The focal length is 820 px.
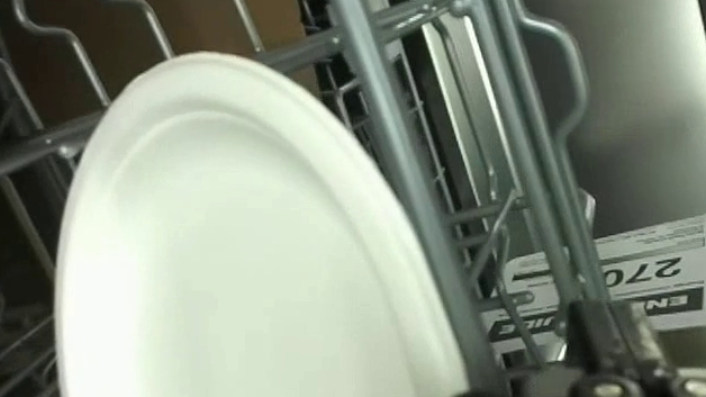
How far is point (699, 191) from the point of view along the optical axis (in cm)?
65.3

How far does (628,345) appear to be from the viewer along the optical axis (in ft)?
0.457

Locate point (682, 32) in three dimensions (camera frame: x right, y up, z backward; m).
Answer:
(0.253, 0.128, -0.618)

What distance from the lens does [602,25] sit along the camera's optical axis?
641mm

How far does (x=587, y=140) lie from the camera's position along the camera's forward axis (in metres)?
0.676

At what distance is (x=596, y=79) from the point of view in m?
0.656

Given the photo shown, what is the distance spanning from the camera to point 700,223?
65.8 cm

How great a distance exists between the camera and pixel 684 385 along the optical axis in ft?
0.402

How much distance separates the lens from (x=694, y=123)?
0.636 metres

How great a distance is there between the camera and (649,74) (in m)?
0.639
